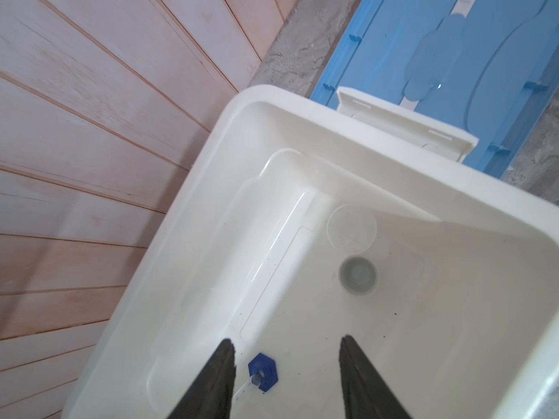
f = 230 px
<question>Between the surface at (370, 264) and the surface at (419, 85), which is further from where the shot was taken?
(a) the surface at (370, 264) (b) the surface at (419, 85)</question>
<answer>(b) the surface at (419, 85)</answer>
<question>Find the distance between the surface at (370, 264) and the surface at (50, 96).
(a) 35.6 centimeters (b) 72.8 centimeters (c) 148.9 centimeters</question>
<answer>(a) 35.6 centimeters</answer>
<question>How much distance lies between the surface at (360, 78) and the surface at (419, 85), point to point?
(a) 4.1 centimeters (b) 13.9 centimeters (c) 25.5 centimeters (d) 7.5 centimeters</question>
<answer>(d) 7.5 centimeters</answer>
